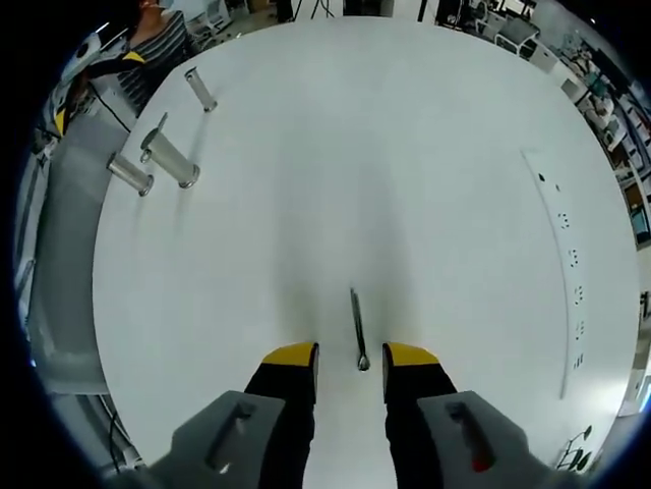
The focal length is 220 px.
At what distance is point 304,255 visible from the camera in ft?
0.45

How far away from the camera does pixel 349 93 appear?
17.5 centimetres

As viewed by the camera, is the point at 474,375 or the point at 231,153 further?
the point at 231,153

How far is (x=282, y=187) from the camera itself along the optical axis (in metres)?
0.15

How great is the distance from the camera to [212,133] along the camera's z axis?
0.17 metres

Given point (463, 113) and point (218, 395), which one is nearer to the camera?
point (218, 395)

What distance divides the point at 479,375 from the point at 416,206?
0.14 metres

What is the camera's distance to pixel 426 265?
0.439ft

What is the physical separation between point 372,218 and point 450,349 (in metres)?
0.10

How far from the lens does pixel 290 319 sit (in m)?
0.13

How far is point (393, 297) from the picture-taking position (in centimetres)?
13.0

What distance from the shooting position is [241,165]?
6.18 inches

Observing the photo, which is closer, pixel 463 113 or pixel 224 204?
pixel 224 204

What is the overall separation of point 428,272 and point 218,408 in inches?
5.31

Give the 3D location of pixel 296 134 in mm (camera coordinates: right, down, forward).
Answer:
(-37, -97, 162)

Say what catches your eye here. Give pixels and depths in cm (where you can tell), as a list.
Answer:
- loose cotter pin (357, 327): 12.6 cm
- white power strip (576, 287)

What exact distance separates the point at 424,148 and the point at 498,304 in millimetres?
137

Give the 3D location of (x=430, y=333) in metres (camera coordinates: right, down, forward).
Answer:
(0.059, 0.054, 0.123)
